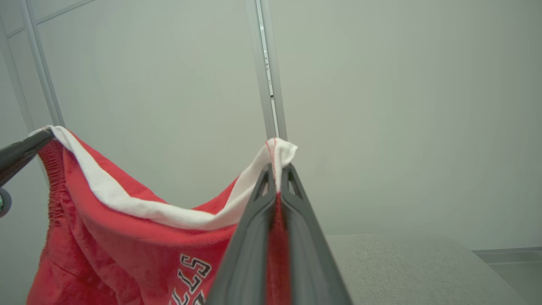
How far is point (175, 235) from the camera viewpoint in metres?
0.132

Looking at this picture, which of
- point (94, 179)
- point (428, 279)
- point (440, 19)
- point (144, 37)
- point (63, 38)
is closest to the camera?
point (94, 179)

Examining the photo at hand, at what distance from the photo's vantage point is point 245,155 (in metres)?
0.843

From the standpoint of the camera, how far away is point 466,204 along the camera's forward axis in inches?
28.90

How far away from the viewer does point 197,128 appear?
0.856 meters

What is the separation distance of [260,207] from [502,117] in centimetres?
98.0

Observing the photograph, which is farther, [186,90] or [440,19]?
[186,90]

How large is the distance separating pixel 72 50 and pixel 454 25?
1.496 m

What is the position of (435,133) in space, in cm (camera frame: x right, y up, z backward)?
(57.1, 6.3, -70.5)

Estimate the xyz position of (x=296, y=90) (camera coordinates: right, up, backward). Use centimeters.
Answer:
(9.5, 22.7, -76.2)

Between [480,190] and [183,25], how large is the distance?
1254 mm

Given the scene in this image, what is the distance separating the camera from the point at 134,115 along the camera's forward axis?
894 millimetres

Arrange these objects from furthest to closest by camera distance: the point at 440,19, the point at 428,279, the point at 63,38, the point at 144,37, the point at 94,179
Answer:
the point at 63,38 → the point at 144,37 → the point at 440,19 → the point at 428,279 → the point at 94,179

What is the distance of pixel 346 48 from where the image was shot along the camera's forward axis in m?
0.700

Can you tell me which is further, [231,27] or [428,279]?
[231,27]

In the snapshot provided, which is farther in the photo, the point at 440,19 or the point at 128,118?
the point at 128,118

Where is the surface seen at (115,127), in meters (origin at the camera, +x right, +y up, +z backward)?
(-0.703, 0.110, -0.925)

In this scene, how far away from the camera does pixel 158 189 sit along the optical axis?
95.4cm

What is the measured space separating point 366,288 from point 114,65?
1.149 metres

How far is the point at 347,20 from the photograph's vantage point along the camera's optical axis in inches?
26.81

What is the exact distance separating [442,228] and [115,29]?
59.88 inches

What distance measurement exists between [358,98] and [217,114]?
0.535m

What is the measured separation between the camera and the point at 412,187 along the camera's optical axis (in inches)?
29.93
